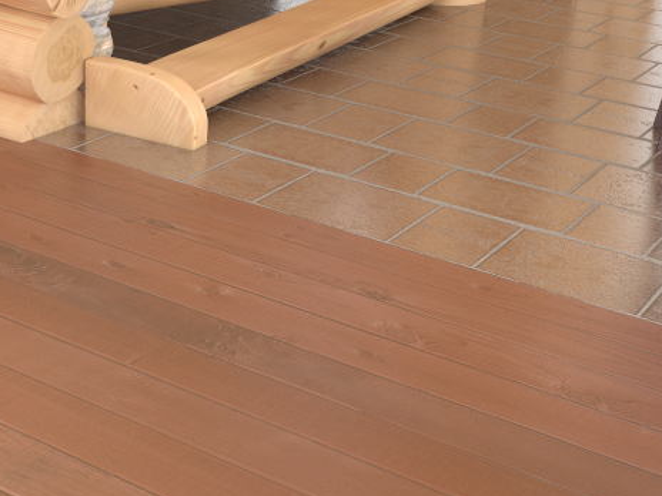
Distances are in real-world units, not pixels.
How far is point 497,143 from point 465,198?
662mm

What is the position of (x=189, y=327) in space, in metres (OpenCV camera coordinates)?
(-0.39, 0.22, 3.46)

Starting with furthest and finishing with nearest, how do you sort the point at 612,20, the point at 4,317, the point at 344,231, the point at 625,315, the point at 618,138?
the point at 612,20, the point at 618,138, the point at 344,231, the point at 625,315, the point at 4,317

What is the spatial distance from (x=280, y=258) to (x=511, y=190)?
1.09m

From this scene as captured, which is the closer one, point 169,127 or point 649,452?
point 649,452

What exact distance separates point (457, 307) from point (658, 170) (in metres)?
1.58

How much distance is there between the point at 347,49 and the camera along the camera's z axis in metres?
6.27

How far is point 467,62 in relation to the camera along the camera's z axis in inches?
244

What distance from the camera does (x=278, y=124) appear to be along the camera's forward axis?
511 cm

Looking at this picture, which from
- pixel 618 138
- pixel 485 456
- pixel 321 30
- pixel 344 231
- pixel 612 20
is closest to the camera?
pixel 485 456

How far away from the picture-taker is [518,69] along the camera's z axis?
613 cm

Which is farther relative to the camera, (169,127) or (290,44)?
(290,44)

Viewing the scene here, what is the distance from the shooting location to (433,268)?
12.9 ft

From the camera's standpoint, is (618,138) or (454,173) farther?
(618,138)

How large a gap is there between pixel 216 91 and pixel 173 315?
65.1 inches

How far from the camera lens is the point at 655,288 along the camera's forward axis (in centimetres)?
392

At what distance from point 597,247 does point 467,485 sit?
1.52 m

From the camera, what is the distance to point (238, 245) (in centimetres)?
398

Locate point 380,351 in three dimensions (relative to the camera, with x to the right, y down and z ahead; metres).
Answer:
(0.13, 0.28, 3.42)

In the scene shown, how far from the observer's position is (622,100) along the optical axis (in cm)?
576

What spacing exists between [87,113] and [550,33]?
2940mm

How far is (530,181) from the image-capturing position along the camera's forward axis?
4.70 metres

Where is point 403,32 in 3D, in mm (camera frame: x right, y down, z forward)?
(379, -1140, 6666)
